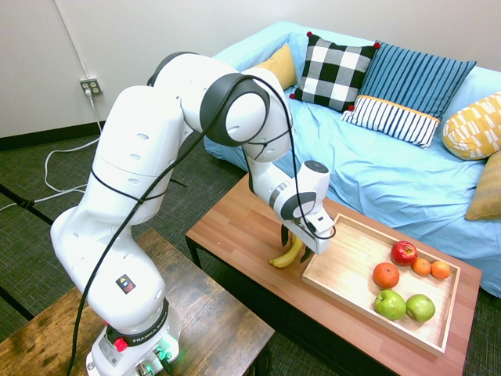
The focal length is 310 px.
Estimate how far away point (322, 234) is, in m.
0.87
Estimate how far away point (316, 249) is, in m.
0.90
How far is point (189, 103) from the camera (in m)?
0.46
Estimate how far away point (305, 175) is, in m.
0.80
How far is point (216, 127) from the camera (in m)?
0.43
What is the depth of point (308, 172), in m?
0.80
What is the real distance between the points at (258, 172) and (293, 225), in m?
0.24
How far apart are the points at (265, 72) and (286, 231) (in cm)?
58.4
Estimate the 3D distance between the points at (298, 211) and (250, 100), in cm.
41.5
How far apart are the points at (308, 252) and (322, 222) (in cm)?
13.2
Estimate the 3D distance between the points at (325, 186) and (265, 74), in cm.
38.5
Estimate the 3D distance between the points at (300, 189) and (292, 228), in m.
0.22
